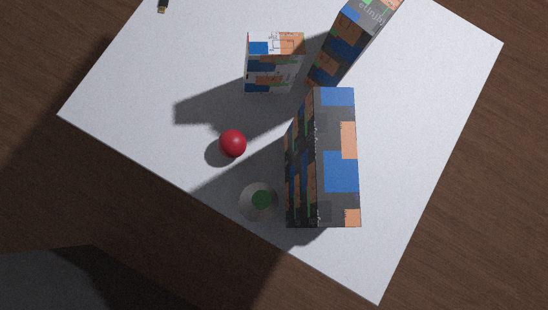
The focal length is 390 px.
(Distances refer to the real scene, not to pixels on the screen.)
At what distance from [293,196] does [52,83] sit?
1.31 metres

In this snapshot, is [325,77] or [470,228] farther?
[470,228]

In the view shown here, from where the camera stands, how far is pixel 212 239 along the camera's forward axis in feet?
4.93

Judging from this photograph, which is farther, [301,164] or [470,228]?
[470,228]

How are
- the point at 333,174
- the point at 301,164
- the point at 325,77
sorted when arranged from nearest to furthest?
the point at 333,174, the point at 301,164, the point at 325,77

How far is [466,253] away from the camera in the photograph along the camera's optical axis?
5.271ft

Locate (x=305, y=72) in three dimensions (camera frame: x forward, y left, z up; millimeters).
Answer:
(825, -67, 176)

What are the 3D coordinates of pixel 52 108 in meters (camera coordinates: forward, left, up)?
(1.526, 0.872, 0.182)

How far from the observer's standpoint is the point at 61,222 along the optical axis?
1453 millimetres

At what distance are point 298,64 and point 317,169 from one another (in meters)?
0.24

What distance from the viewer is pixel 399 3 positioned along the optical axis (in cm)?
56.1

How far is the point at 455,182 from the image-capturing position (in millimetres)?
1659

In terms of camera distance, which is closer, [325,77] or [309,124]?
[309,124]

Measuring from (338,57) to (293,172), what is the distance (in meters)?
0.21

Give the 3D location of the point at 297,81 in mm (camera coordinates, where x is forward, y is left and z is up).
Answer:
(820, -50, 157)

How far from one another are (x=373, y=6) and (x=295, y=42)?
135mm

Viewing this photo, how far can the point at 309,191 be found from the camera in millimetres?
539

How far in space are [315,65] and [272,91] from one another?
0.364ft

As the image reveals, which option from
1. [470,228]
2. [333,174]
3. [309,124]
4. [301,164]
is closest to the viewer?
[333,174]

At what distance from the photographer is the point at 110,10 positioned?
162.8cm

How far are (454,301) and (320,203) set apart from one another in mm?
1370

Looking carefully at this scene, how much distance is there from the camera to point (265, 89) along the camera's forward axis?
0.78 m

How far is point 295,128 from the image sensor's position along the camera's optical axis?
66.0cm
